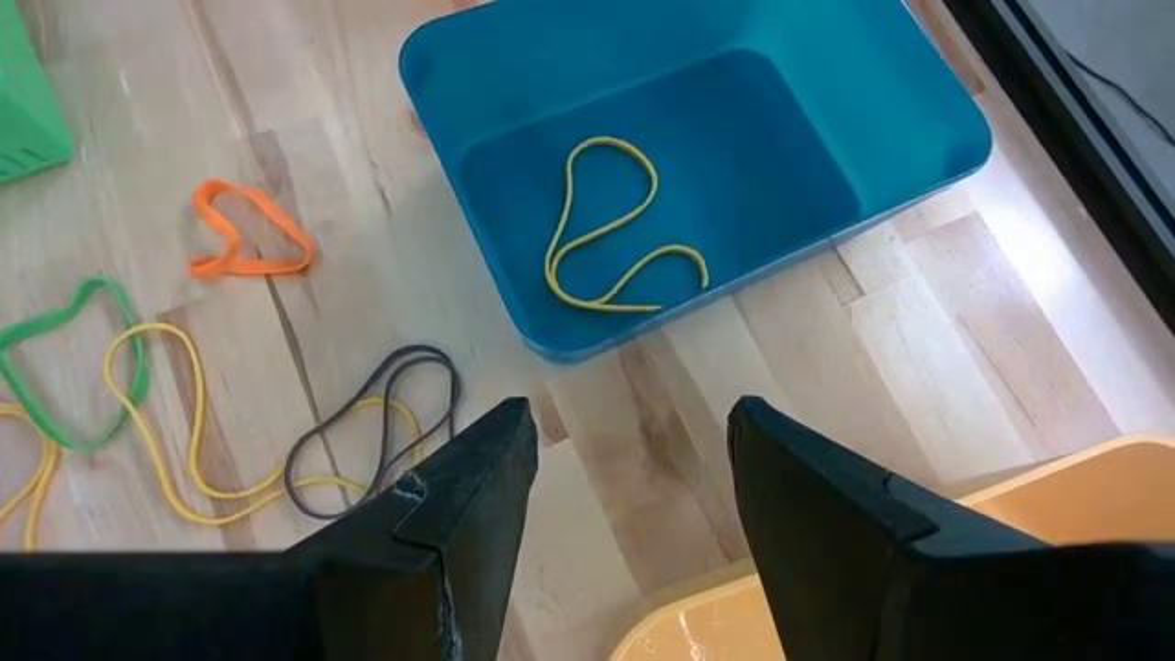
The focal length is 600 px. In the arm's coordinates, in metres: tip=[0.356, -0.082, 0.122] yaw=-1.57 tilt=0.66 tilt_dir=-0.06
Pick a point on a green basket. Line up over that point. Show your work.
Green basket: pixel (33, 131)
Where the gripper would land: (595, 473)
Error right in the picture ≈ -0.217 m
Error up in the picture ≈ 0.122 m
Picture right, in the arm's axes = (cos(yaw), sin(yaw)) = (cos(-1.57), sin(-1.57)) = (0.001, -1.000)
Picture up, in the arm's axes = (-sin(yaw), cos(yaw)) = (1.000, 0.001)
Move = error right * picture right + error up * picture up = -0.217 * (0.001, -1.000) + 0.122 * (1.000, 0.001) = (0.122, 0.217) m
Target = tip + move = (0.356, -0.082) + (0.122, 0.217) = (0.478, 0.135) m
Length of the move = sqrt(0.122^2 + 0.217^2) = 0.249 m
Lined up before the move (within 0.02 m)? 0.249 >= 0.02, so no
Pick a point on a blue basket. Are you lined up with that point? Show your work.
Blue basket: pixel (797, 111)
Where the gripper would land: (595, 473)
Error right in the picture ≈ 0.096 m
Error up in the picture ≈ 0.168 m
Picture right, in the arm's axes = (cos(yaw), sin(yaw)) = (cos(-1.57), sin(-1.57)) = (0.001, -1.000)
Picture up, in the arm's axes = (-sin(yaw), cos(yaw)) = (1.000, 0.001)
Move = error right * picture right + error up * picture up = 0.096 * (0.001, -1.000) + 0.168 * (1.000, 0.001) = (0.168, -0.096) m
Target = tip + move = (0.356, -0.082) + (0.168, -0.096) = (0.524, -0.178) m
Length of the move = sqrt(0.168^2 + (-0.096)^2) = 0.193 m
Lined up (within 0.02 m)? 0.193 >= 0.02, so no
